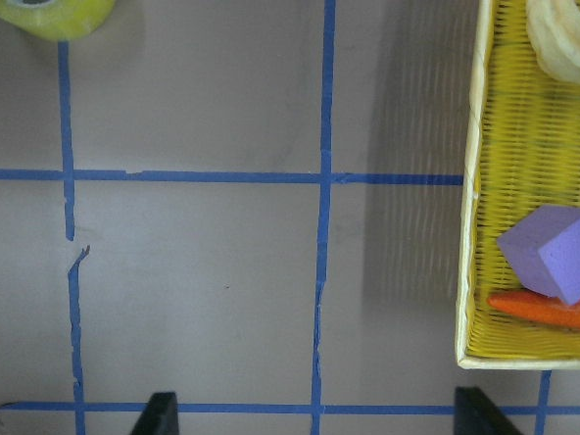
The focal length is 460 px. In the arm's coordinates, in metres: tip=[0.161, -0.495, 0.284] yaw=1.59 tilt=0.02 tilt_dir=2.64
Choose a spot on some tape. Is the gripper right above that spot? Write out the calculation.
Tape: pixel (54, 20)
Going straight down, the gripper lands at: (289, 266)
Gap right in the image ≈ -0.190 m
Gap up in the image ≈ 0.220 m
Image right, in the arm's axes = (cos(yaw), sin(yaw)) = (cos(1.59), sin(1.59)) = (-0.019, 1.000)
Image up, in the arm's axes = (-sin(yaw), cos(yaw)) = (-1.000, -0.019)
Move = gap right × image right + gap up × image up = -0.190 × (-0.019, 1.000) + 0.220 × (-1.000, -0.019) = (-0.216, -0.194) m
Goal = tip + move = (0.161, -0.495) + (-0.216, -0.194) = (-0.055, -0.689) m
Distance to move = √((-0.216)² + (-0.194)²) = 0.290 m
Lined up (within 0.02 m)? 0.290 ≥ 0.02, so no
